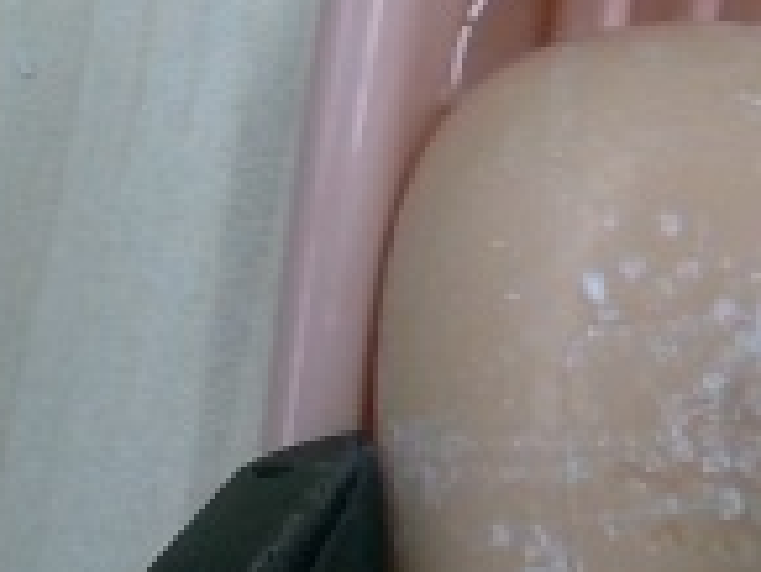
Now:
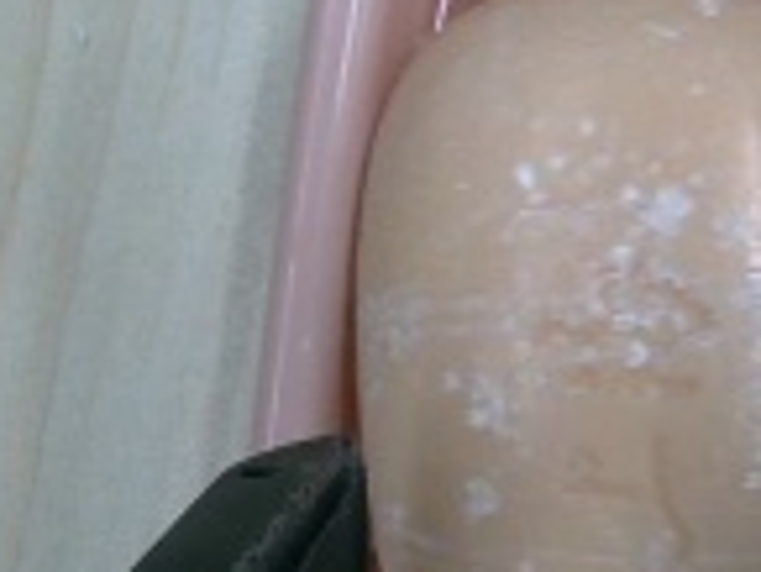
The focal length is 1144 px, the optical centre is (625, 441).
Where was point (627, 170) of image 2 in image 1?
[720, 280]
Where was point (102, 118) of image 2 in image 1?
[52, 165]
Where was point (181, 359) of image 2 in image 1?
[151, 448]
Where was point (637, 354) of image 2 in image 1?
[731, 504]
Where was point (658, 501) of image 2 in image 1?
out of view
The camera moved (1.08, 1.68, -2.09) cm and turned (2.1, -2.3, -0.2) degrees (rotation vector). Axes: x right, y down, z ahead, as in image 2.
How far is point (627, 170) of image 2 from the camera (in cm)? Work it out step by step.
Same point in image 1: (720, 280)
Lens distortion: small
With the camera's turn undone = (720, 280) rotated by (-2.1, 2.3, 0.2) degrees = (766, 322)
Parallax in y = 322 - 170 = 152 px
Pixels from centre = 322 - 441 = -119 px
Depth = (focal length * move down - pixels from centre * move ahead) / parallax = (1144 * 1.68 - (-119) * (-2.09)) / 152 = (1921.92 - 248.71) / 152 = 1673.21 / 152 = 11.0 cm
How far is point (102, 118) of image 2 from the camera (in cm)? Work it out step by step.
Same point in image 1: (52, 165)
Lens distortion: small
With the camera's turn undone = (52, 165) rotated by (-2.1, 2.3, 0.2) degrees = (114, 212)
Parallax in y = 212 - 118 = 94 px
Pixels from centre = 212 - 441 = -229 px
Depth = (focal length * move down - pixels from centre * move ahead) / parallax = (1144 * 1.68 - (-229) * (-2.09)) / 94 = (1921.92 - 478.61) / 94 = 1443.31 / 94 = 15.4 cm
